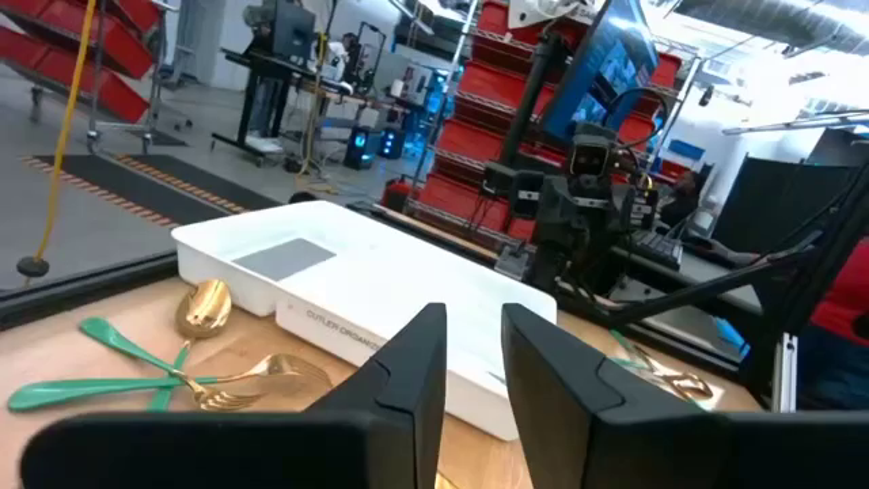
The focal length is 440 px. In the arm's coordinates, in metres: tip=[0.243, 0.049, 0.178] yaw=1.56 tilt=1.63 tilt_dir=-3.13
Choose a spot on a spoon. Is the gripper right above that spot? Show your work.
Spoon: pixel (204, 310)
Spot straight below the gripper: below the image
Error right in the image ≈ -0.169 m
Error up in the image ≈ 0.246 m
Image right, in the arm's axes = (cos(yaw), sin(yaw)) = (cos(1.56), sin(1.56)) = (0.011, 1.000)
Image up, in the arm's axes = (-sin(yaw), cos(yaw)) = (-1.000, 0.011)
Move = error right · image right + error up · image up = -0.169 · (0.011, 1.000) + 0.246 · (-1.000, 0.011) = (-0.248, -0.166) m
New position = tip + move = (0.243, 0.049) + (-0.248, -0.166) = (-0.005, -0.117) m
Distance to move = √((-0.248)² + (-0.166)²) = 0.298 m
Lined up (within 0.02 m)? 0.298 ≥ 0.02, so no
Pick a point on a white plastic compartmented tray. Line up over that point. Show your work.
White plastic compartmented tray: pixel (327, 290)
Spot straight below the gripper: below the image
Error right in the image ≈ -0.082 m
Error up in the image ≈ 0.322 m
Image right, in the arm's axes = (cos(yaw), sin(yaw)) = (cos(1.56), sin(1.56)) = (0.011, 1.000)
Image up, in the arm's axes = (-sin(yaw), cos(yaw)) = (-1.000, 0.011)
Move = error right · image right + error up · image up = -0.082 · (0.011, 1.000) + 0.322 · (-1.000, 0.011) = (-0.323, -0.078) m
New position = tip + move = (0.243, 0.049) + (-0.323, -0.078) = (-0.080, -0.029) m
Distance to move = √((-0.323)² + (-0.078)²) = 0.332 m
Lined up before moving (within 0.02 m)? 0.332 ≥ 0.02, so no
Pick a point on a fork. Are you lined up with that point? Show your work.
Fork: pixel (215, 400)
Spot straight below the gripper: below the image
Error right in the image ≈ -0.118 m
Error up in the image ≈ 0.170 m
Image right, in the arm's axes = (cos(yaw), sin(yaw)) = (cos(1.56), sin(1.56)) = (0.011, 1.000)
Image up, in the arm's axes = (-sin(yaw), cos(yaw)) = (-1.000, 0.011)
Move = error right · image right + error up · image up = -0.118 · (0.011, 1.000) + 0.170 · (-1.000, 0.011) = (-0.171, -0.116) m
New position = tip + move = (0.243, 0.049) + (-0.171, -0.116) = (0.072, -0.067) m
Distance to move = √((-0.171)² + (-0.116)²) = 0.207 m
Lined up (within 0.02 m)? 0.207 ≥ 0.02, so no
